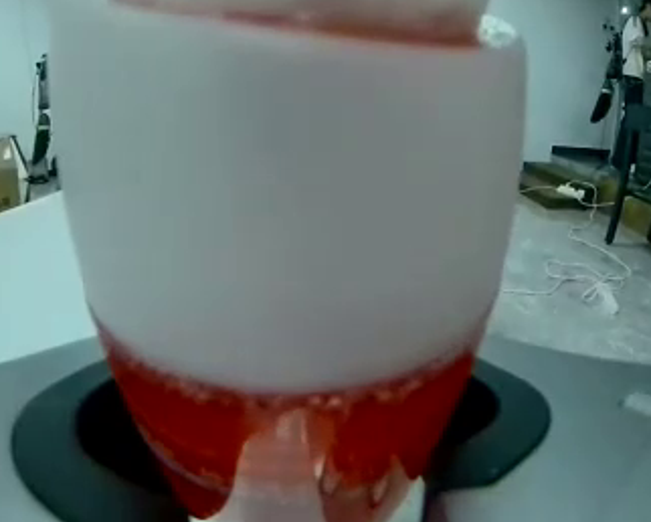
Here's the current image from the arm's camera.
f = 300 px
The real-world distance between the spot at (23, 237) and the spot at (536, 130) is approximately 4.09 m.
Looking at the spot at (15, 272) and the spot at (546, 63), what sits nearer the lens is the spot at (15, 272).
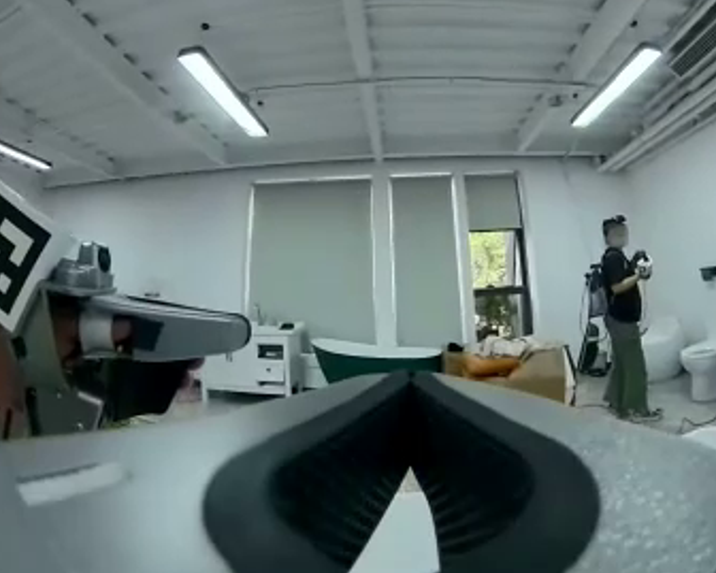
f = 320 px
The real-world distance between the spot at (397, 299) and the spot at (427, 88) is approximately 2.15 m.
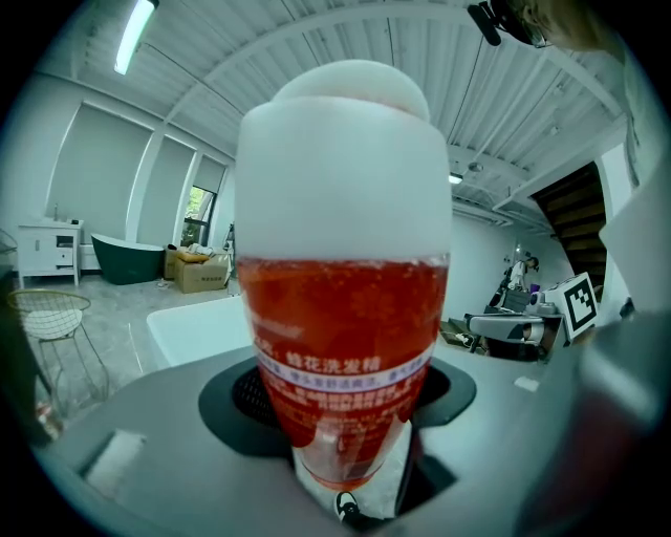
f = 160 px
The real-world distance between the spot at (198, 342) and the spot at (197, 330) is approximately 0.11 m.
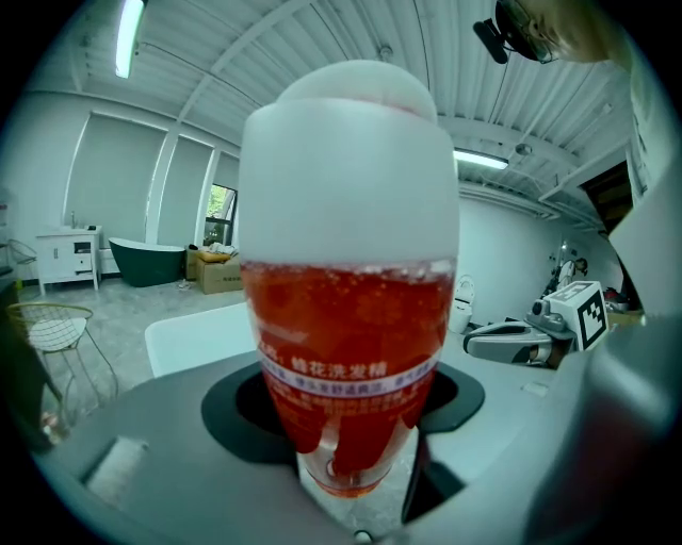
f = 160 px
The real-world distance between the spot at (212, 339) and the spot at (194, 290) is approximately 1.96 m.
